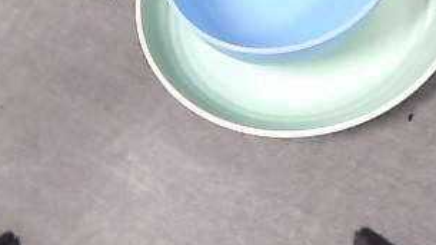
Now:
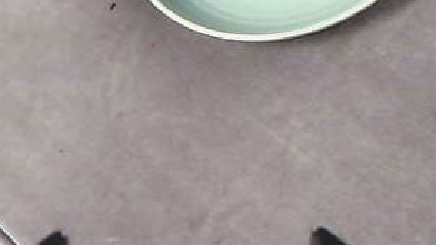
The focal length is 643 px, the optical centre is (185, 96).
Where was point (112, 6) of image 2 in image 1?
out of view
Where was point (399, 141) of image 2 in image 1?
[216, 161]
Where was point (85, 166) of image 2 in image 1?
out of view
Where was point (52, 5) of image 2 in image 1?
out of view
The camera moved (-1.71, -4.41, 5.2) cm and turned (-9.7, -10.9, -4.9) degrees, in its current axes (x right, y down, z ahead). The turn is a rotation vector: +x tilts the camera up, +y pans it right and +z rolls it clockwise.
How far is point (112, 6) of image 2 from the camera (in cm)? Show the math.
Match in image 1: out of view, so can't triangulate
Estimated depth ≈ 42.2 cm
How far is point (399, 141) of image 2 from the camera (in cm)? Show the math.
Match in image 1: (216, 161)
Lens distortion: small
Corrected for the turn = (216, 161) rotated by (9.7, 10.9, 4.9) degrees = (340, 60)
Parallax in y = 60 - 141 = -81 px
Pixels from centre = 60 - 96 = -36 px
Depth = (focal length * move down - pixels from centre * move ahead) / parallax = (643 * (-4.41) - (-36) * 5.2) / (-81) = (-2835.63 - (-187.2)) / (-81) = -2648.43 / (-81) = 32.7 cm
